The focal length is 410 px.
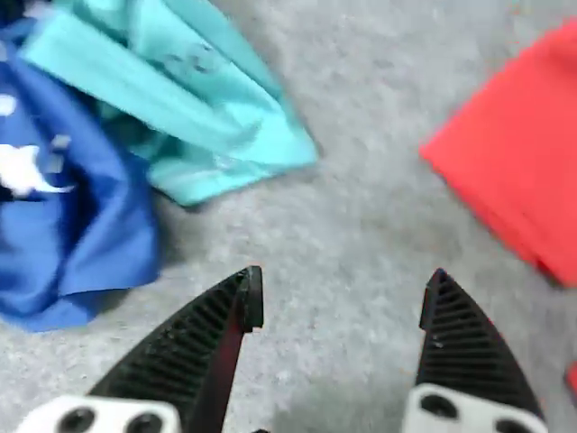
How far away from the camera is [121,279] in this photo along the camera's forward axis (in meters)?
0.197

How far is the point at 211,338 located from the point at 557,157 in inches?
8.16

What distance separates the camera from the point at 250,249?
23.0 centimetres

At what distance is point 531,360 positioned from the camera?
0.221 meters

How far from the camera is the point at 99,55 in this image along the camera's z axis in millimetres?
183

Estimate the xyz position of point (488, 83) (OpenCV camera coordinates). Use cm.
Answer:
(11.1, -6.7, 21.6)

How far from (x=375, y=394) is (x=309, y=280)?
73mm

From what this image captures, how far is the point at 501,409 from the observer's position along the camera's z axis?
7.4cm

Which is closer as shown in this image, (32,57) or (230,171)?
(32,57)

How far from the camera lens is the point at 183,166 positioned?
0.224 metres

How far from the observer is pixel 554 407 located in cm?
22.2

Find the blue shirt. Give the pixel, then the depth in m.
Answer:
(63, 226), 0.200 m

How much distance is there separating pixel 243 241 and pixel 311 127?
0.073 metres

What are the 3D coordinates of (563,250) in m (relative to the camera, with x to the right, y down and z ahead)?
(0.150, 0.021, 0.216)

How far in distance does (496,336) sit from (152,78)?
0.173 metres

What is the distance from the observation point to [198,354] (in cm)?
9.2

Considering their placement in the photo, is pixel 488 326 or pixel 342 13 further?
pixel 342 13

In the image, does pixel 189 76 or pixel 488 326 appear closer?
pixel 488 326
